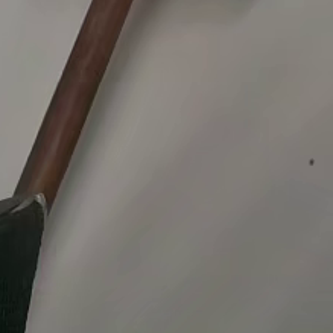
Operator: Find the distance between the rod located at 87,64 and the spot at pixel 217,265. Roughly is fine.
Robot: approx. 0.08 metres
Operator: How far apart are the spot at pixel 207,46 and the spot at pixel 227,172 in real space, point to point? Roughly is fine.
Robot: approx. 0.05 metres
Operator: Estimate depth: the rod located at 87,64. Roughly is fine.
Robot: approx. 0.18 metres
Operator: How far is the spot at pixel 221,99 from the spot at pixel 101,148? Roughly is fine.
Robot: approx. 0.05 metres
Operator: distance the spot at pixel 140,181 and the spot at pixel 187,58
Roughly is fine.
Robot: approx. 0.05 metres
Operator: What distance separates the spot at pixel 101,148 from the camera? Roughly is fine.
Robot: approx. 0.22 metres
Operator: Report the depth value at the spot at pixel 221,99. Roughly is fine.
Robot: approx. 0.21 metres
